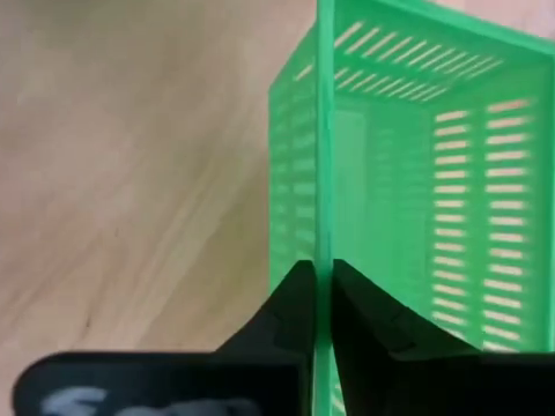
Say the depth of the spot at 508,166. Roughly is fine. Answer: roughly 15 centimeters
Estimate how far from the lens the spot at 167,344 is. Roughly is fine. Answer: roughly 16 centimeters
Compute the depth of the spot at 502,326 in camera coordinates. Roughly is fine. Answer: roughly 16 centimeters
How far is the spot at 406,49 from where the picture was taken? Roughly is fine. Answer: roughly 14 centimeters
